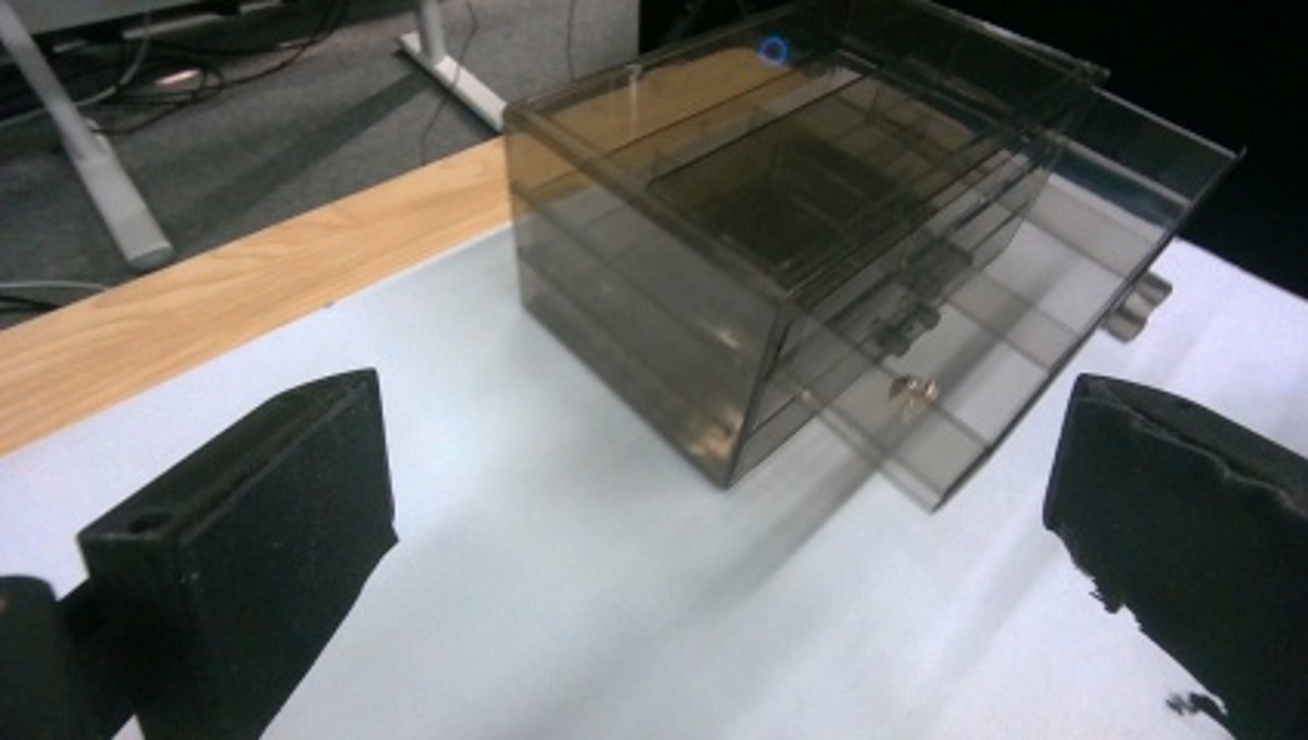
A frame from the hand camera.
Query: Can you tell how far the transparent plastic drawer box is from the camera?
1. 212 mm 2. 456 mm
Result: 1
